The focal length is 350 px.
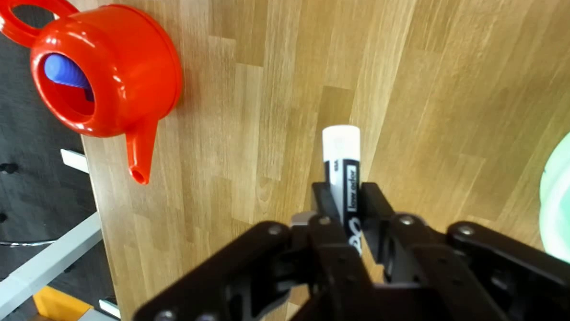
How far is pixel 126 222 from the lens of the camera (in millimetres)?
484

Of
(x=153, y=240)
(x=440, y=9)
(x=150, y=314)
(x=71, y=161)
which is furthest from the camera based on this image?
(x=71, y=161)

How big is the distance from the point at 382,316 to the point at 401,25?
0.231 meters

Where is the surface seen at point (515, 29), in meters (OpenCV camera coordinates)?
(0.151, -0.086, 0.232)

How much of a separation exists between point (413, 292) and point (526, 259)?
4.0 cm

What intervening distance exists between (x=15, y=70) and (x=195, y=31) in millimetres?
1726

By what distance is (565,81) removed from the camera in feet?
0.774

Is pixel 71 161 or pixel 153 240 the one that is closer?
pixel 153 240

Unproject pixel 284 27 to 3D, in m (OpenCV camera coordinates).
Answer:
(0.000, -0.107, 0.284)

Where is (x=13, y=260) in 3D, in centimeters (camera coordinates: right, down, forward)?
(-187.0, 69.1, 241.2)

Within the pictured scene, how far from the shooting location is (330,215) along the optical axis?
5.24 inches

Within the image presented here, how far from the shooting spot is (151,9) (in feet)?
1.042

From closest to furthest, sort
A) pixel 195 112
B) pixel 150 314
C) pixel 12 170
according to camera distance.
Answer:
1. pixel 150 314
2. pixel 195 112
3. pixel 12 170

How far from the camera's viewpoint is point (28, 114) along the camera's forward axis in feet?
5.570

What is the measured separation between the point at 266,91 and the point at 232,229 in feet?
0.593

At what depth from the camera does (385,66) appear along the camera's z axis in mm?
272

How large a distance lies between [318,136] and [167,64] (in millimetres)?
150

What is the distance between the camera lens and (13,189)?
207.1cm

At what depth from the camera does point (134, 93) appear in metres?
0.292

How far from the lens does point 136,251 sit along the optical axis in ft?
1.658

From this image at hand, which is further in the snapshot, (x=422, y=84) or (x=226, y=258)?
(x=422, y=84)

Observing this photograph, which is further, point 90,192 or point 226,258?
point 90,192

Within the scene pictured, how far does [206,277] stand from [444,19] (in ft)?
0.775
